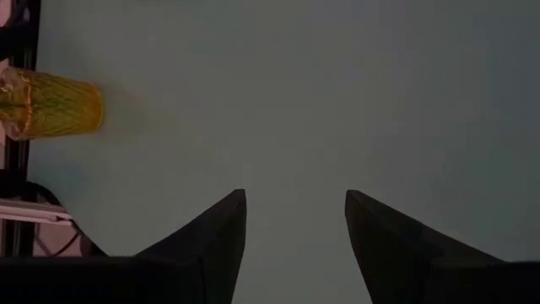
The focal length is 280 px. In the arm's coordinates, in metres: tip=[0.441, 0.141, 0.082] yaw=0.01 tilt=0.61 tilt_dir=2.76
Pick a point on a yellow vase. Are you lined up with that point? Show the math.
Yellow vase: pixel (51, 105)
Where the gripper would land if it went straight down: (357, 167)
Gap right in the image ≈ -0.283 m
Gap up in the image ≈ 0.043 m
Image right, in the arm's axes = (cos(yaw), sin(yaw)) = (cos(0.01), sin(0.01)) = (1.000, 0.010)
Image up, in the arm's axes = (-sin(yaw), cos(yaw)) = (-0.010, 1.000)
Move = gap right × image right + gap up × image up = -0.283 × (1.000, 0.010) + 0.043 × (-0.010, 1.000) = (-0.283, 0.040) m
Goal = tip + move = (0.441, 0.141) + (-0.283, 0.040) = (0.158, 0.181) m
Distance to move = √((-0.283)² + 0.040²) = 0.286 m
Lined up (within 0.02 m)? 0.286 ≥ 0.02, so no
